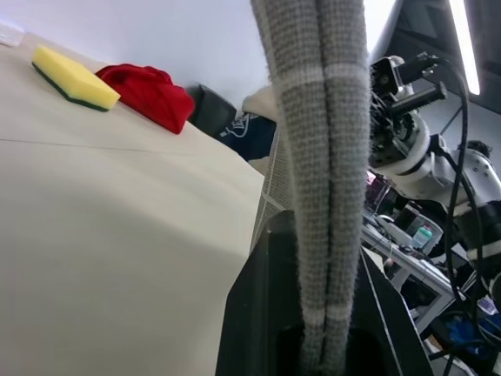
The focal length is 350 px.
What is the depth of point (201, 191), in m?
0.421
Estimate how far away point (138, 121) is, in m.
0.514
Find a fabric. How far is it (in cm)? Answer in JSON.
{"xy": [146, 88], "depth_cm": 58.5}
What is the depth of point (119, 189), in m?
0.294
